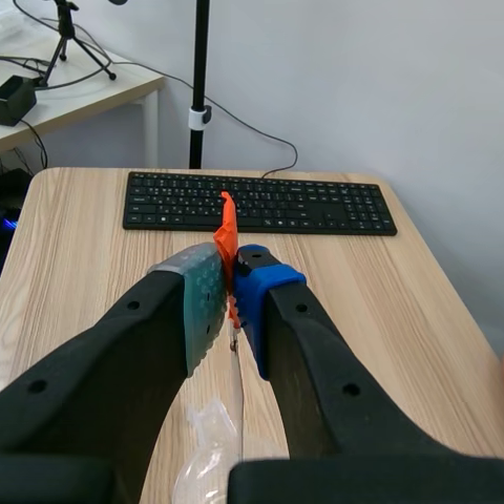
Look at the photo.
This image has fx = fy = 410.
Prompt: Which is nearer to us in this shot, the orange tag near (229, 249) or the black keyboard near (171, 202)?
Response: The orange tag

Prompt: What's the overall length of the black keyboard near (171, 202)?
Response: Approximately 0.410 m

